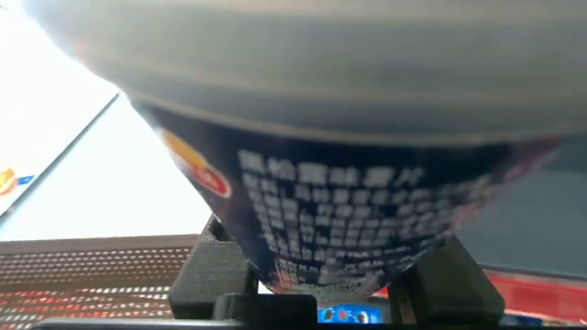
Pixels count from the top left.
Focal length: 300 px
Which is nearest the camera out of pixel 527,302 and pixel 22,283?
pixel 527,302

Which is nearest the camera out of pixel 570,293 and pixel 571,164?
pixel 570,293

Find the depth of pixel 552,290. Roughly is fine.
10 inches

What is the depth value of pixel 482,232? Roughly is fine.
12 inches

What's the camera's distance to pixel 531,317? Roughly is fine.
11 inches

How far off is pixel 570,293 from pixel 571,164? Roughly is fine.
7 inches

